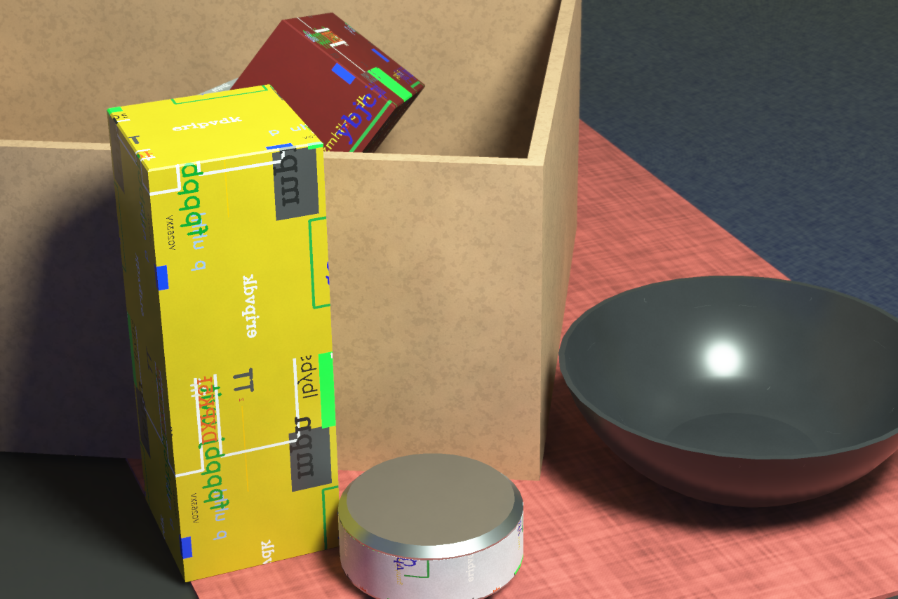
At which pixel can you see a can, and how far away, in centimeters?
(431, 529), 85.5 centimeters

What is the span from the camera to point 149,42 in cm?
118.8

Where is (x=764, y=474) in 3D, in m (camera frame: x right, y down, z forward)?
(0.143, 0.079, 0.870)

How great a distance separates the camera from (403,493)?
0.88 metres

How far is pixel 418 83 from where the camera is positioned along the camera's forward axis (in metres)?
1.11

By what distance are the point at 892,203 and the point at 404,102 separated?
1.93 m

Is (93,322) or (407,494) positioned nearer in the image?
(407,494)

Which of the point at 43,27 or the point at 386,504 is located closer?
the point at 386,504

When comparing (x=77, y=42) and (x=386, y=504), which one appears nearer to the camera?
(x=386, y=504)

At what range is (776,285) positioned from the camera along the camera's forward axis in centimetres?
101.9

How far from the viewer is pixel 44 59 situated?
120.2cm

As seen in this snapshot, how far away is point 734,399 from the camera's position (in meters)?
1.01

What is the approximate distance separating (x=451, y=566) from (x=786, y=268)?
1.84 meters

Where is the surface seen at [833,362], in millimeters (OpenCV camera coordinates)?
(200, 33, 1001)

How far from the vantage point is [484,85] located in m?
1.17

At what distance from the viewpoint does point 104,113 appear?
3.982ft

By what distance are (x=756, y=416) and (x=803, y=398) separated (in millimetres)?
27

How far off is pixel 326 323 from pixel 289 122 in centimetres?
9.1
